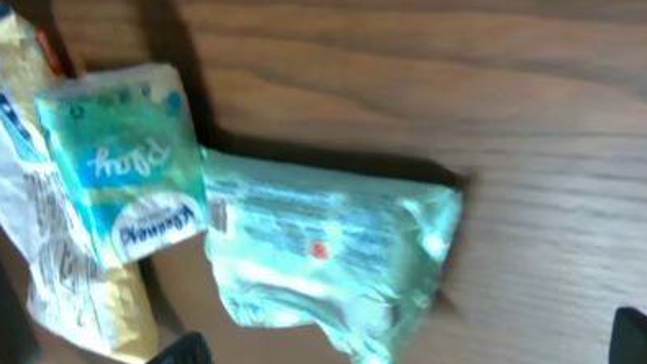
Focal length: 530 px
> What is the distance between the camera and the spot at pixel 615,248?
~139 millimetres
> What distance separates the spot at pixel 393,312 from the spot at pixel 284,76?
~93 millimetres
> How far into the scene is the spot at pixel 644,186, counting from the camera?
~128 millimetres
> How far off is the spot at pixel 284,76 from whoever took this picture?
~197 millimetres
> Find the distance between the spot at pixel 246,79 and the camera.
~211 millimetres
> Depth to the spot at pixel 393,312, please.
~166 millimetres
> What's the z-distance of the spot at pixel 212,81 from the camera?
~226 millimetres
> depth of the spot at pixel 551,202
~147 millimetres
